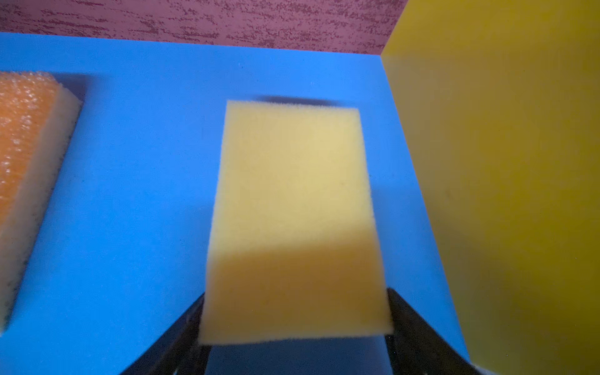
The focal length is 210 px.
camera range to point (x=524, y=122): 8.3 cm
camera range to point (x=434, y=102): 12.5 cm
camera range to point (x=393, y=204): 12.9 cm
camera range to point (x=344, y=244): 7.8 cm
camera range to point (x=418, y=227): 12.6 cm
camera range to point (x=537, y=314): 7.9 cm
